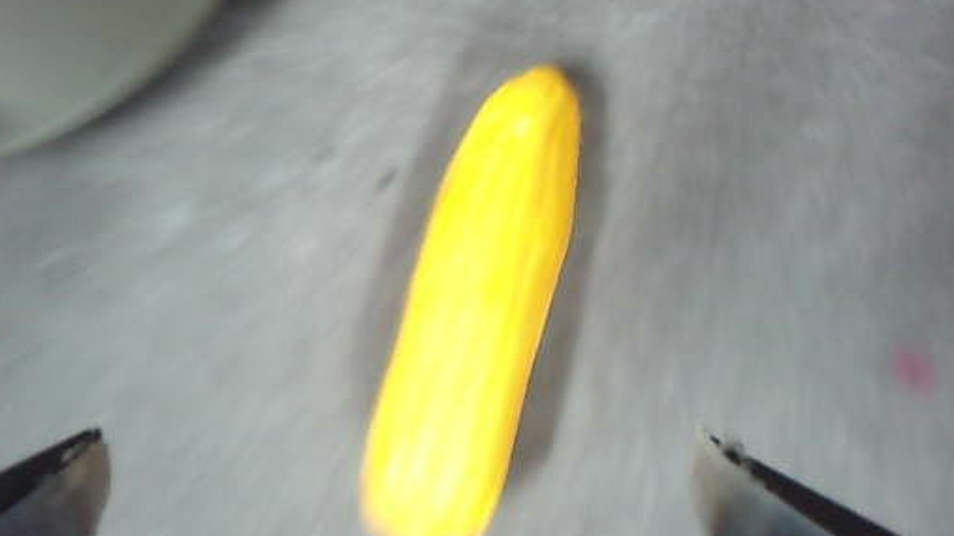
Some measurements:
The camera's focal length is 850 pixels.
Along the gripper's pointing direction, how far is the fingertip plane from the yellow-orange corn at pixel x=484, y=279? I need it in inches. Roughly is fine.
Ignoring sideways offset, the yellow-orange corn at pixel x=484, y=279 is ahead of the fingertips along the gripper's pointing direction by 4 inches.
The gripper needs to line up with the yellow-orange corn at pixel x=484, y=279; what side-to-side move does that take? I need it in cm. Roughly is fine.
I need to move sideways to line up with the yellow-orange corn at pixel x=484, y=279, and the move is 2 centimetres to the right.
